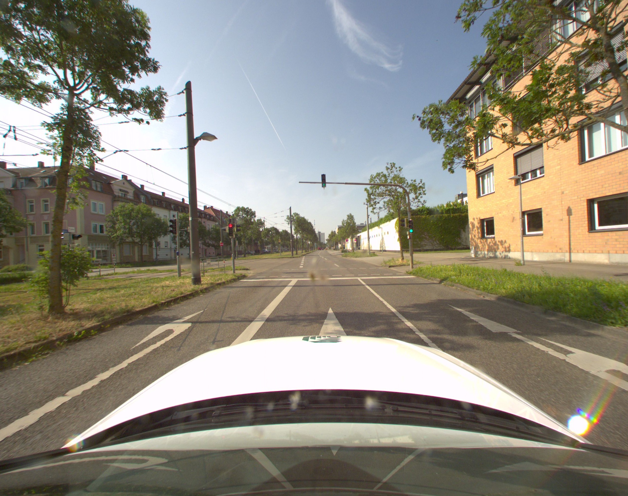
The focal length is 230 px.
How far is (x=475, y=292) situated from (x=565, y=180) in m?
10.5

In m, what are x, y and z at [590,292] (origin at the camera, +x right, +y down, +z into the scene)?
(5.11, 0.86, 4.41)

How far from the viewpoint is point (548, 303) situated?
16.6 ft

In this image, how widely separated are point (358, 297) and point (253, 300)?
10.4 ft

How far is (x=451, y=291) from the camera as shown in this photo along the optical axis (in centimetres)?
779

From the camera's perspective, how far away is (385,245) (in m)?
47.5

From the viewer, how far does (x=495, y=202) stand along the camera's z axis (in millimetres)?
16989

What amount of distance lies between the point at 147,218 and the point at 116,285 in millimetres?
30248

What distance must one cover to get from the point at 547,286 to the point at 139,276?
19439 mm

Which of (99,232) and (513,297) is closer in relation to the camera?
(513,297)

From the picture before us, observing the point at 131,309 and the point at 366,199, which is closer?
the point at 131,309

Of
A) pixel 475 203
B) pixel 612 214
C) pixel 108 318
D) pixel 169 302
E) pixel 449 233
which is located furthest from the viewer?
pixel 449 233

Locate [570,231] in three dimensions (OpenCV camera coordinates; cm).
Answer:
(1280, -75, 1194)

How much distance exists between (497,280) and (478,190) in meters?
14.5

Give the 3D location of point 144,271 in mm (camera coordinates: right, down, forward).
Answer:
(-13855, 1981, 18683)

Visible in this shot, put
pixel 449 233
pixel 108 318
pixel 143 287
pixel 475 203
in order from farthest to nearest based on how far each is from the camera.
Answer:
pixel 449 233 > pixel 475 203 > pixel 143 287 > pixel 108 318

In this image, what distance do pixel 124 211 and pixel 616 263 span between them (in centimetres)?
4916

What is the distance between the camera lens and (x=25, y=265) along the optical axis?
3278 cm

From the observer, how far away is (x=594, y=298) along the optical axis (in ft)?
14.3

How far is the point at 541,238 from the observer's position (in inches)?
534

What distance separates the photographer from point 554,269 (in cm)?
1015

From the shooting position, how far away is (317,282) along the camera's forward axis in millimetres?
10358

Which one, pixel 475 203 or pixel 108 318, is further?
pixel 475 203
